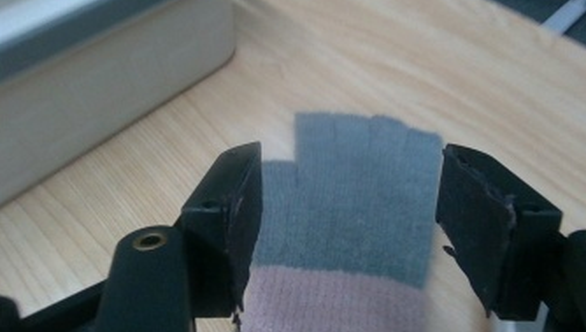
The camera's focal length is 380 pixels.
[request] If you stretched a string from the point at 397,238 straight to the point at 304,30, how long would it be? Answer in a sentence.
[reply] As the crow flies, the point at 397,238 to the point at 304,30 is 18.5 centimeters.
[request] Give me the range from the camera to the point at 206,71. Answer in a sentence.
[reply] The distance from the camera to the point at 206,71 comes out to 26.7 centimeters.
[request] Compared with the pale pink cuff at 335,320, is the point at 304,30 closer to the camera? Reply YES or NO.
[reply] NO
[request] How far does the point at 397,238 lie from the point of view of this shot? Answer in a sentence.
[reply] Along the camera's viewing axis, the point at 397,238 is 19.4 centimeters out.
